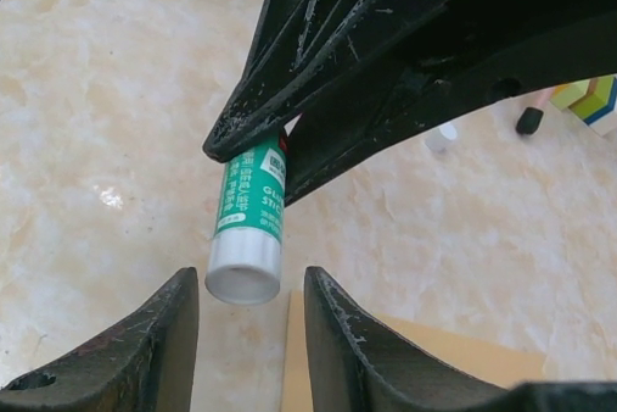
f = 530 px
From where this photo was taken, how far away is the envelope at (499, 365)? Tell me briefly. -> Looks like 15.4 inches.
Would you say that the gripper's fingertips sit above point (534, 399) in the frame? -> Yes.
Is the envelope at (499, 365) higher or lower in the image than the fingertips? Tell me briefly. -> In the image, the envelope at (499, 365) appears lower than the fingertips.
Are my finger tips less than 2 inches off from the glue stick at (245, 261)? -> Yes
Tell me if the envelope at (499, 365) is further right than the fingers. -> Yes
